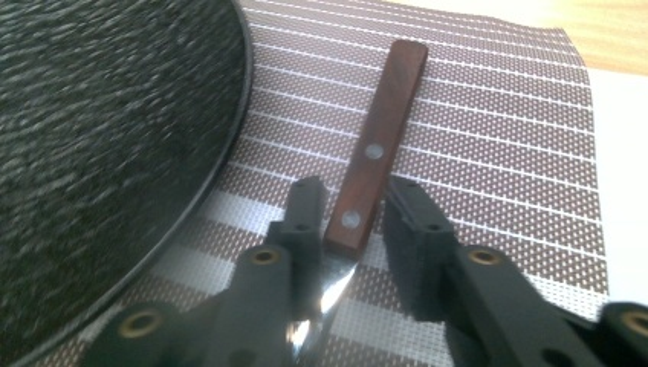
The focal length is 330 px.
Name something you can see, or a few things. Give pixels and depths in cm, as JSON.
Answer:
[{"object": "black plate", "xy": [98, 153], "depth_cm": 11.5}, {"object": "wooden handle", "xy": [378, 146], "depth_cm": 9.8}, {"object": "striped placemat", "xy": [495, 146], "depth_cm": 12.5}]

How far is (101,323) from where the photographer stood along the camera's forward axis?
89 mm

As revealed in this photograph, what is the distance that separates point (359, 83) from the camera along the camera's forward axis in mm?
142

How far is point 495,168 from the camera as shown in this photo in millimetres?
121

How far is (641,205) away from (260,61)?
0.154 metres

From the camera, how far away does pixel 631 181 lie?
0.117 meters

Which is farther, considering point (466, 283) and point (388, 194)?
point (388, 194)

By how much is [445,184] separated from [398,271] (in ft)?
0.148

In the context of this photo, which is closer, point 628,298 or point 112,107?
point 628,298

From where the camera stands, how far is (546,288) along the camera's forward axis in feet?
0.329

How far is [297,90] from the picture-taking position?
141 mm

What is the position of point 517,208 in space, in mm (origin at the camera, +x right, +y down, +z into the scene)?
(66, 9, 113)

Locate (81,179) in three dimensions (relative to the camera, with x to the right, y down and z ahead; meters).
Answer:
(-0.080, -0.001, 0.110)

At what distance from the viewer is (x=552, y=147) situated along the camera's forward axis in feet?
0.408

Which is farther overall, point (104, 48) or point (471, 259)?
point (104, 48)

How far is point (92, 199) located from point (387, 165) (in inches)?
3.65

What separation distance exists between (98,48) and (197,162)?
87 mm

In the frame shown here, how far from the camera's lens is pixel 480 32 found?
16.2 centimetres
